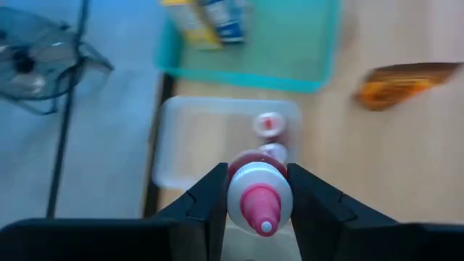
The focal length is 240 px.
**Question:** Where along the depth axis is the teal tray, counting from the camera? Round it. Write numbers in words.
**Answer:** Thirty-seven centimetres.

**Question:** Estimate how far the pink cap at pixel [259, 200] lies from the teal tray at pixel [283, 60] in the physical scene. Round it. Write numbers in words.
**Answer:** Thirty-two centimetres.

